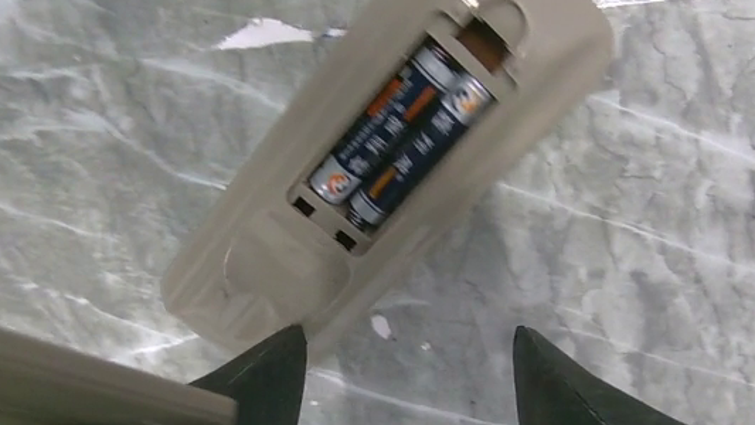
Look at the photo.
[request] Which way should the camera turn, right or left, for the beige cover at x=262, y=268 to still be visible after whatever is at the centre of the current view has left the frame?
[reply] left
[request] If a printed copy of the photo were rotated by 180 degrees once, where would the beige cover at x=262, y=268 be, left or right?
[reply] right
